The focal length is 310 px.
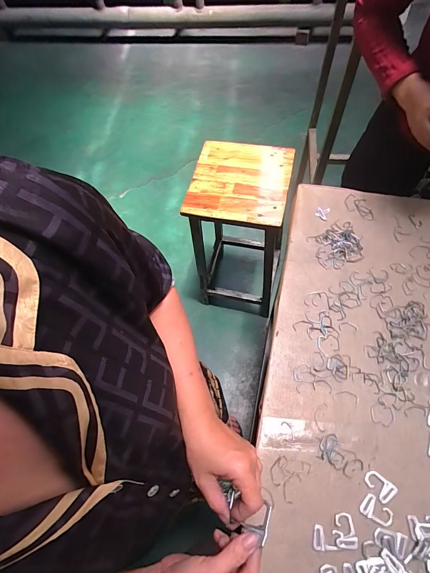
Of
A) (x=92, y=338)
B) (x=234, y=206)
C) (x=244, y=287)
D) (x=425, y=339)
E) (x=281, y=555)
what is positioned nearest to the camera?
(x=92, y=338)

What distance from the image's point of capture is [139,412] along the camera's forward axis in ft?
0.928

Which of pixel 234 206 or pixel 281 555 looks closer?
pixel 281 555

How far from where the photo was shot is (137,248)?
327 millimetres

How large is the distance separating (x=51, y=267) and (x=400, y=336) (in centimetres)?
54.9

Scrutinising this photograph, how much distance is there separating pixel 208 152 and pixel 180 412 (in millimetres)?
874

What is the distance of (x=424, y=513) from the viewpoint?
41.5cm

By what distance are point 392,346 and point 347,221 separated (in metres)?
0.273

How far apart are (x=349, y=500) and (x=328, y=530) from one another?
5.0 cm

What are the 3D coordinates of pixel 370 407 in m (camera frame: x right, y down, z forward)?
(0.249, 0.194, 0.486)

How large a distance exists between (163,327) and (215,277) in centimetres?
116.3

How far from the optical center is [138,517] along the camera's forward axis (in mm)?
298

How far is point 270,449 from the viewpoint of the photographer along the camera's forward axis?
18.24 inches

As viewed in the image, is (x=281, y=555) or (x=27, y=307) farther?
(x=281, y=555)

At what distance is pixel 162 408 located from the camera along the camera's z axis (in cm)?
30.8

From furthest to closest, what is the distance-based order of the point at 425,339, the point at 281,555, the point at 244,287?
the point at 244,287 → the point at 425,339 → the point at 281,555

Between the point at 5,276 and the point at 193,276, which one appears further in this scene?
the point at 193,276

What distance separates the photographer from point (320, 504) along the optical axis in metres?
0.427

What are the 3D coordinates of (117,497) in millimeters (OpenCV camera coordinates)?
(-84, 183, 259)

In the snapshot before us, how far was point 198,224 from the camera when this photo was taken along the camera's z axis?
3.402ft

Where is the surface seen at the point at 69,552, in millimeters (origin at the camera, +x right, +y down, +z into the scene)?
(-115, 211, 234)

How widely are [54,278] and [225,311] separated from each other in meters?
1.247

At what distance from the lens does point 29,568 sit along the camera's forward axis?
0.211 m
